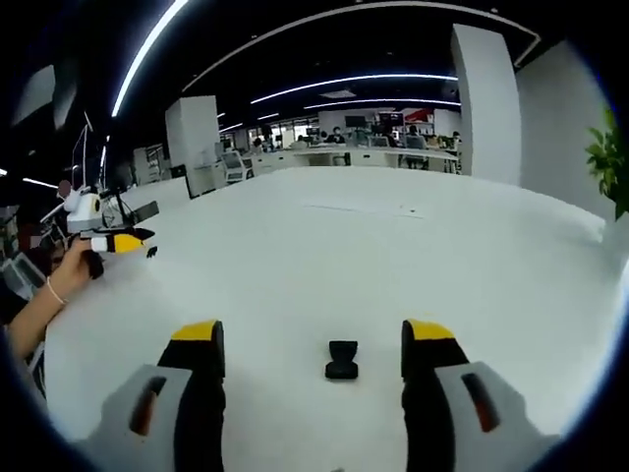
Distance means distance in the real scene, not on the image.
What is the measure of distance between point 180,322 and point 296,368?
0.391 feet

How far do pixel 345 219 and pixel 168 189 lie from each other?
203.1 cm

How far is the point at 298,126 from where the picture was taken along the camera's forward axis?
5.273 metres

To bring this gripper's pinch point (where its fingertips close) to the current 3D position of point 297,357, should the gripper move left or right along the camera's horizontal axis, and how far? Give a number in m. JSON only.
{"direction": "left", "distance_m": 0.023}

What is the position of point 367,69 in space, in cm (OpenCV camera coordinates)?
(113.8, -355.7, 325.8)

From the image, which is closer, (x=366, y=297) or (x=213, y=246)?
(x=366, y=297)

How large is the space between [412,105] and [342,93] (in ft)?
6.277

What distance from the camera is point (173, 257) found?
267 mm

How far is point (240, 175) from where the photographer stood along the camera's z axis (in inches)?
119.99

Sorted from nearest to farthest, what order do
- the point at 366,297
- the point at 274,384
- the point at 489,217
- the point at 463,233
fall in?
the point at 274,384 → the point at 366,297 → the point at 463,233 → the point at 489,217

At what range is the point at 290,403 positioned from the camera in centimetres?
9.3

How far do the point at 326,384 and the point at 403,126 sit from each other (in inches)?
227.19

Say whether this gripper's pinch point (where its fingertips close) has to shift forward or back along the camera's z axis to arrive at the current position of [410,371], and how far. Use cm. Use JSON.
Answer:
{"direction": "back", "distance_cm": 6.2}

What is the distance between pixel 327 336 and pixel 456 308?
11.5 centimetres

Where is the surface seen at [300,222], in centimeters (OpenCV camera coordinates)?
(-2.3, -2.1, 34.9)

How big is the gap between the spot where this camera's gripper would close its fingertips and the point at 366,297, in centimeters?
5.8

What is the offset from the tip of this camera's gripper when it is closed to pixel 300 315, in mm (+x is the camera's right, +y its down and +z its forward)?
(-23, 11, 34)

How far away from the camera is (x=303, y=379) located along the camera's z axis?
109 millimetres

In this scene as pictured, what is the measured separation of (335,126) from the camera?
5.103 m

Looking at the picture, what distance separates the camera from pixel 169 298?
181 millimetres

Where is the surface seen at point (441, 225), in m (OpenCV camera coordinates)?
(0.207, -0.015, 0.289)

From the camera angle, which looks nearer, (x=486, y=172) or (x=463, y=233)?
(x=463, y=233)

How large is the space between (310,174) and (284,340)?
0.740m

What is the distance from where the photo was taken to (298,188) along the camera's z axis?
599 millimetres

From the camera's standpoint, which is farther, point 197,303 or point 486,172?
point 486,172

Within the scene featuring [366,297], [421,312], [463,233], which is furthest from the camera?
[463,233]

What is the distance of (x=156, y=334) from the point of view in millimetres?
133
